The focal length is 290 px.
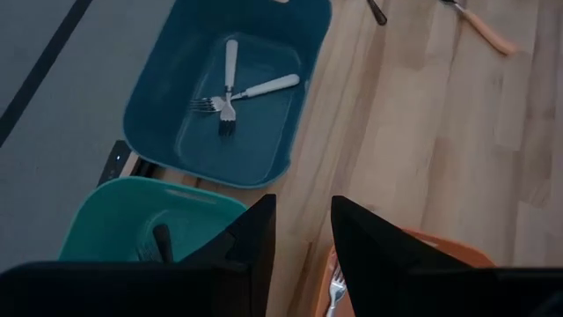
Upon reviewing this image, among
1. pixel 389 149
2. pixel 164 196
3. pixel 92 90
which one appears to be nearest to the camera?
pixel 164 196

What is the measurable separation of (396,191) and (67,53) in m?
1.63

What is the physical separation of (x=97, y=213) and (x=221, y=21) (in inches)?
12.49

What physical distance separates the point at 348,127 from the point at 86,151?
1247 millimetres

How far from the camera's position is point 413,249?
6.5 centimetres

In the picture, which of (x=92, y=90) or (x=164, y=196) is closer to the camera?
(x=164, y=196)

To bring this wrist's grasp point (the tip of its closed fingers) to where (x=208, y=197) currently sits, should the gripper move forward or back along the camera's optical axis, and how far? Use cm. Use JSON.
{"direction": "forward", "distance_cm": 18.4}

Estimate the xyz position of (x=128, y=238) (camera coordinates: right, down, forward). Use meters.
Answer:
(-0.191, 0.095, 0.350)

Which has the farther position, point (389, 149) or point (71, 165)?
point (71, 165)

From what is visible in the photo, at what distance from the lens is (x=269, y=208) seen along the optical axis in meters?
0.09

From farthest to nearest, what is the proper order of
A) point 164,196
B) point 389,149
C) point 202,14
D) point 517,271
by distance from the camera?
point 389,149
point 202,14
point 164,196
point 517,271

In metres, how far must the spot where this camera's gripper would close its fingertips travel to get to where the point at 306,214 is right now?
0.30

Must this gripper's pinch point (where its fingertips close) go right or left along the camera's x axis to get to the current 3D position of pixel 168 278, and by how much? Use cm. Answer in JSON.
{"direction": "left", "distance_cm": 2.4}

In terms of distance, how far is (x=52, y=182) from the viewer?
1.19 m

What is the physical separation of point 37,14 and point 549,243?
2079 millimetres

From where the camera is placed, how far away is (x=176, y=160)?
393 millimetres

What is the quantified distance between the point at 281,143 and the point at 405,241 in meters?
0.35

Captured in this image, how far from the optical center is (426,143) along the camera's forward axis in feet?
1.44

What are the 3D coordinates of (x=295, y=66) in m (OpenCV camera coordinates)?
(0.019, -0.152, 0.454)

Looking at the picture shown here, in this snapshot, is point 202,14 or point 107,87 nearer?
point 202,14

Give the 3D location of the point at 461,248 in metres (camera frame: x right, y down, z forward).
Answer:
(0.184, 0.090, 0.292)

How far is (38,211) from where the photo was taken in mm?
1159

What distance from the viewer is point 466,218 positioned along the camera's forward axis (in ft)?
1.36

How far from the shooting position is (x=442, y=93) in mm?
463

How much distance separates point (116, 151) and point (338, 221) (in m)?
0.80

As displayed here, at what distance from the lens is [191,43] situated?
15.37 inches

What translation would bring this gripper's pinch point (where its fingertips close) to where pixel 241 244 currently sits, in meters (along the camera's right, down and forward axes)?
(-0.020, 0.000, -0.043)
